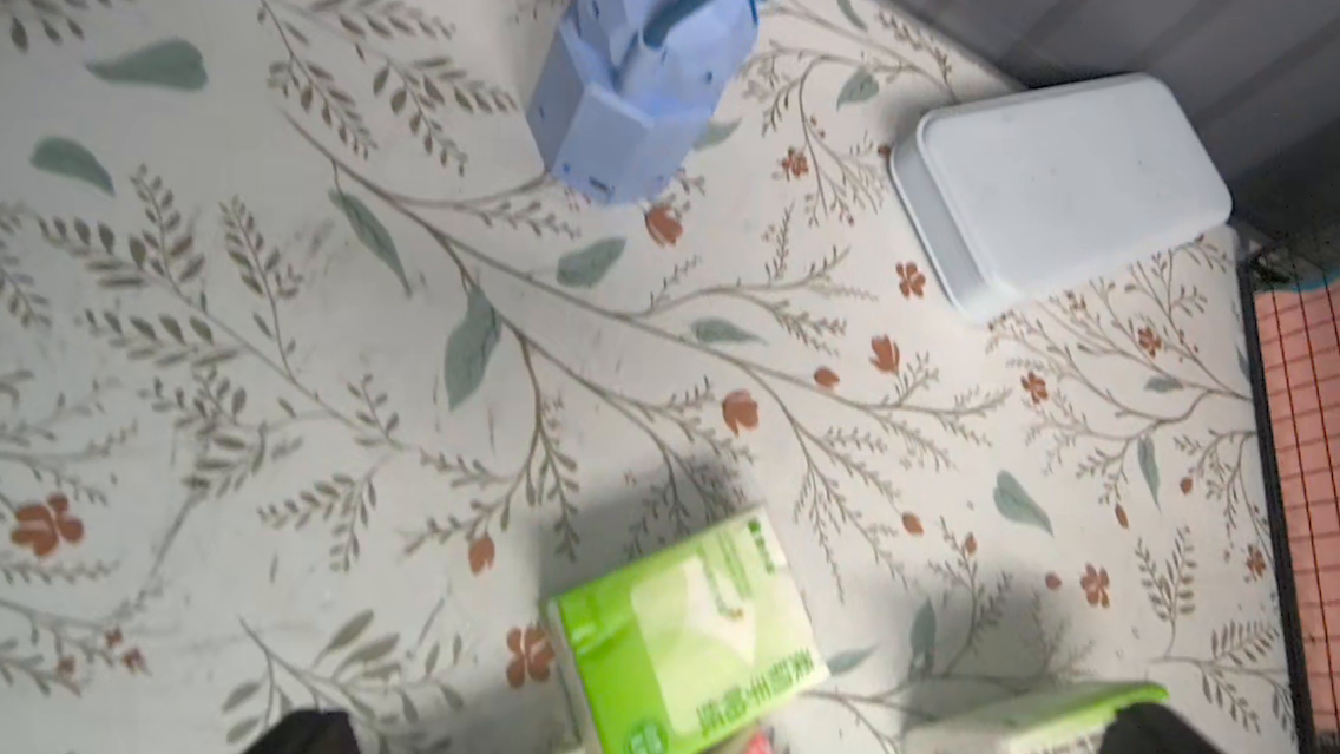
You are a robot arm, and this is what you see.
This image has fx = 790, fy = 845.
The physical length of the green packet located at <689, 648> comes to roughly 0.073 meters.
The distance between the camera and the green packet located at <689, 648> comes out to 0.227 meters.
